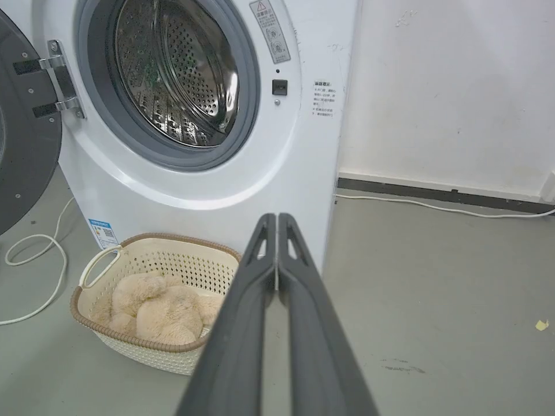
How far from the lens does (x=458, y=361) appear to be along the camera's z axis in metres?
0.568

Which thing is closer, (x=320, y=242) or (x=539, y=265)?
(x=320, y=242)

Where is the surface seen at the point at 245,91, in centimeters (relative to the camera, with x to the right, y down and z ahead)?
(-4.8, -17.8, 43.0)

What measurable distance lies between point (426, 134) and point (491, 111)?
17.6 centimetres

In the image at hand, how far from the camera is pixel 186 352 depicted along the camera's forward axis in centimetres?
44.3

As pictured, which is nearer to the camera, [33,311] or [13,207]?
[13,207]

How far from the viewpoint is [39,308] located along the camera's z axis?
25.99 inches

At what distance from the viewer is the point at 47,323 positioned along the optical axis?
629 mm

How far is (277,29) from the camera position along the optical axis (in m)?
0.375

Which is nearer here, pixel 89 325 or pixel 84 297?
pixel 89 325

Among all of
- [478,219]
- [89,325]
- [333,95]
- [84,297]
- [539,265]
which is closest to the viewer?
[333,95]

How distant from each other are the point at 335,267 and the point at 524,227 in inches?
25.10

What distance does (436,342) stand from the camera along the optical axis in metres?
0.603

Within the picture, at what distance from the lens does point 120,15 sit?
484 mm

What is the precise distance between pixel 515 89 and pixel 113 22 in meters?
0.988

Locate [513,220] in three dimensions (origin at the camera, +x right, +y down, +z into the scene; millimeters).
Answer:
(764, 40, 922)

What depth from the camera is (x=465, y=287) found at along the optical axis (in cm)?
71.5

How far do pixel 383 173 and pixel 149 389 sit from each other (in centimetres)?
91.0

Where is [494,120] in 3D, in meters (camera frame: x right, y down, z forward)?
(0.633, -0.256, 0.827)

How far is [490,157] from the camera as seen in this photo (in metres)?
0.889

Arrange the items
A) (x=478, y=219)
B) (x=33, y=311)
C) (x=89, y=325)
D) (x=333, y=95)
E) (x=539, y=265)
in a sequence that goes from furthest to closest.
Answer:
(x=478, y=219) > (x=539, y=265) > (x=33, y=311) > (x=89, y=325) > (x=333, y=95)

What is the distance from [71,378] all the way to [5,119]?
0.492 m

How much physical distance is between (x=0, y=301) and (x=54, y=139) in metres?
0.486
